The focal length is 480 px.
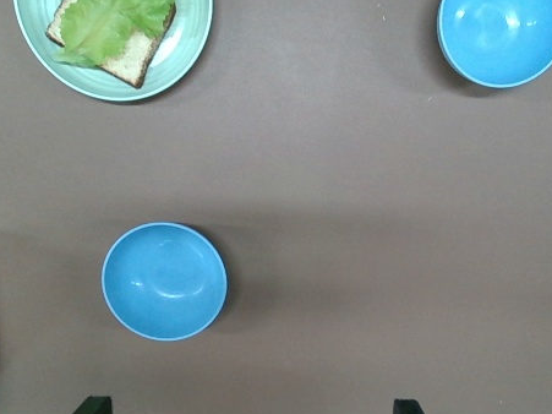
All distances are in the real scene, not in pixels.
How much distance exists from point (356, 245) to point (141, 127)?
0.278 metres

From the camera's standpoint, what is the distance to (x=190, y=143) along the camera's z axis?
0.534 m

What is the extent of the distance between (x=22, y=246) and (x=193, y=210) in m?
0.205

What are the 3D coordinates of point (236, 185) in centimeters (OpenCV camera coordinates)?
(-4.4, -2.4, 54.3)

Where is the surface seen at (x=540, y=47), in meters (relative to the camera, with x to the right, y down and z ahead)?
(0.277, -0.167, 0.495)

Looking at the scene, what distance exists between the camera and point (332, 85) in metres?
0.525

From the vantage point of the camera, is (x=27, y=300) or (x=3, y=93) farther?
(x=27, y=300)

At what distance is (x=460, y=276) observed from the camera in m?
0.561

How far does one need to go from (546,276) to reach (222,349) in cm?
40.5

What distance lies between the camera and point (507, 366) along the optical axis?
582 millimetres

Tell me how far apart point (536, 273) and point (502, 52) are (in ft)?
0.861

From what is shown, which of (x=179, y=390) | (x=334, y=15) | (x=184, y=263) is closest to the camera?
(x=334, y=15)

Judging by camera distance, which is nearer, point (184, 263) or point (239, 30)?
point (239, 30)

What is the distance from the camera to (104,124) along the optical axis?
53.0cm

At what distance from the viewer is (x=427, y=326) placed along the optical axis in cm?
57.2

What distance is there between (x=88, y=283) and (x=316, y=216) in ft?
0.920

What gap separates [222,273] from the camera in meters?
0.521

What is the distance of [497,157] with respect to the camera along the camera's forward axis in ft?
1.766

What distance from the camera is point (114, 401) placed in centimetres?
58.7

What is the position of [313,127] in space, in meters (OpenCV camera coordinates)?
(0.042, -0.087, 0.532)

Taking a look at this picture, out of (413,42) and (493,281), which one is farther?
(493,281)

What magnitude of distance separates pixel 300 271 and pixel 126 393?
0.269m

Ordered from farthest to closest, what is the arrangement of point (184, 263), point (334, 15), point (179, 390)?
point (179, 390)
point (184, 263)
point (334, 15)
